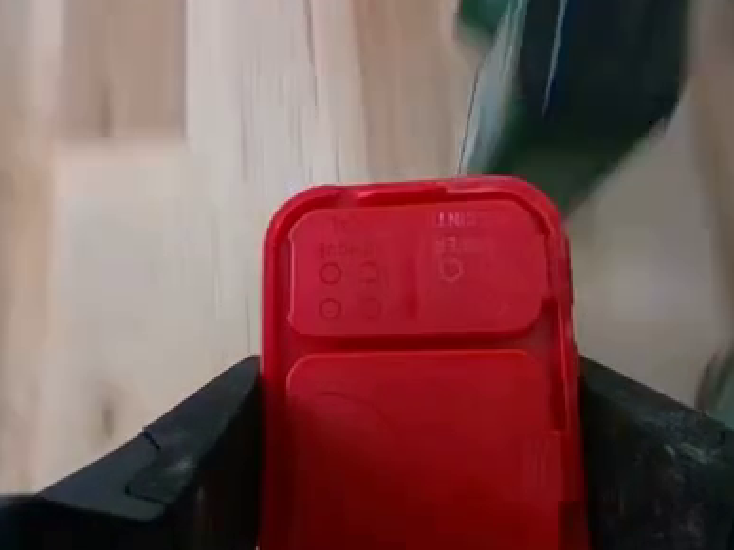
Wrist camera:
Query: Next, the distance between the red rectangular tin at pixel x=423, y=397 and pixel x=65, y=346.
Result: Approx. 14.8 centimetres.
Query: Work out how far the red rectangular tin at pixel x=423, y=397 is from the camera's viewpoint.
Result: Approx. 8.3 centimetres.
Query: Relative to the camera, is pixel x=169, y=135 nearer than pixel x=509, y=509? Reply YES or NO.
Result: NO.
Query: Tell me the distance from the camera to pixel x=714, y=404.
Result: Approx. 19.0 centimetres.
Query: What's the range from the camera to pixel x=213, y=16?
Result: Approx. 22.0 centimetres.
